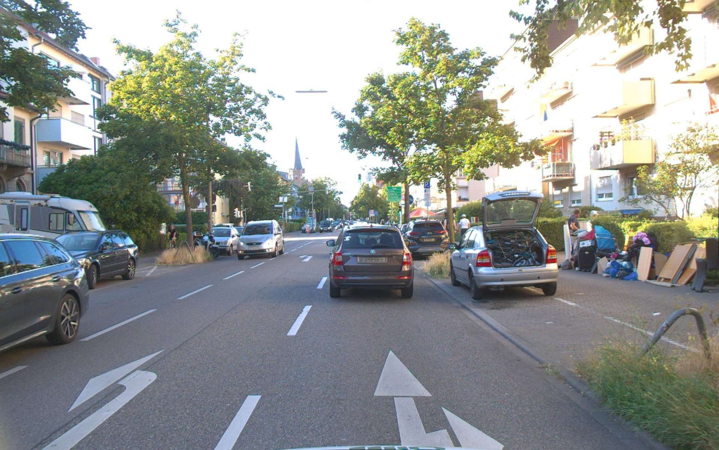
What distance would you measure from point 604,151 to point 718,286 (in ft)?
68.5

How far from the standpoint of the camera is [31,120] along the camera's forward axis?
3469 cm

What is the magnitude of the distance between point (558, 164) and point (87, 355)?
36.9m

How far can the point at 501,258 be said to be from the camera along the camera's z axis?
1225 centimetres

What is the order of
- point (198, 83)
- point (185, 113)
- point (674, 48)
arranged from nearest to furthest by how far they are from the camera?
point (674, 48) < point (198, 83) < point (185, 113)

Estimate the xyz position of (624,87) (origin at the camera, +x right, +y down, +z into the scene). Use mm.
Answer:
(12480, -6127, 29069)

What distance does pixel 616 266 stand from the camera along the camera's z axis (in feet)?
47.8

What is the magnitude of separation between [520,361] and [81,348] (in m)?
5.49

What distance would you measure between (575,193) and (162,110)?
91.6ft

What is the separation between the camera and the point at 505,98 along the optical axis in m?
55.1

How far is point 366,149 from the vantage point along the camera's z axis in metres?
35.8

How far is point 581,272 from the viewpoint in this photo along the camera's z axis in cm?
1567

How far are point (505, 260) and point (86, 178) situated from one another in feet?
82.9

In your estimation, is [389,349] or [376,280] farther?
[376,280]

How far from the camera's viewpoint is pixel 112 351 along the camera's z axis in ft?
24.3

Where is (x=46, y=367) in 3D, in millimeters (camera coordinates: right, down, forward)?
(-3585, 1569, 6808)

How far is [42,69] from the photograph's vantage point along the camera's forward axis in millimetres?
10172

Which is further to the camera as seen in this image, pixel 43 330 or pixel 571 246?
pixel 571 246

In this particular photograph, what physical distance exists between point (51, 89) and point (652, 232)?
13.4 metres

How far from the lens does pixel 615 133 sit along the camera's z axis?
29424mm

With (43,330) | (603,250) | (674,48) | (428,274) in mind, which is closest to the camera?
(674,48)

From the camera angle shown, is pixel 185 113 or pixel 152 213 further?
pixel 152 213

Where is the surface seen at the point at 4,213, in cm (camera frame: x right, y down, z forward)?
(-1522, -30, 2551)
